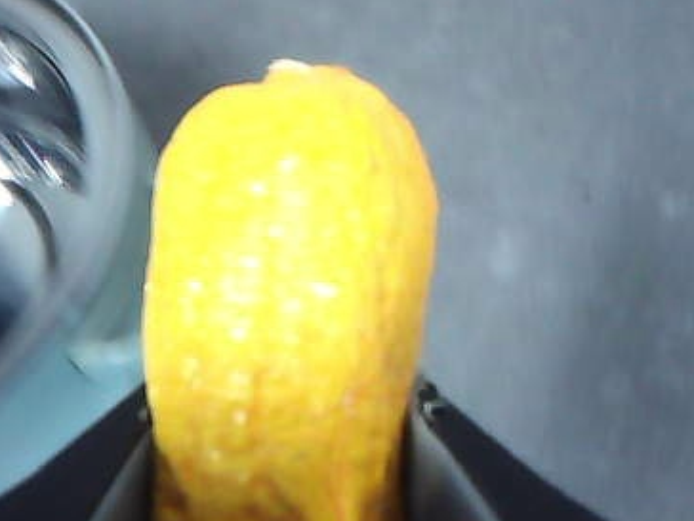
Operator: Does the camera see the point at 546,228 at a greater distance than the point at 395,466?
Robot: Yes.
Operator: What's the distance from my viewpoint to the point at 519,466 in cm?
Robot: 11.5 cm.
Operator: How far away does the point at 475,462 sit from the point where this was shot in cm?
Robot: 11.5 cm.
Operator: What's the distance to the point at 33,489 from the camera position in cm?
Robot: 10.2 cm.
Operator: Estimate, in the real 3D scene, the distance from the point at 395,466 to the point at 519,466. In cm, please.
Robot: 1.7 cm.
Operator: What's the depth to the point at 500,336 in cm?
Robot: 40.2 cm.
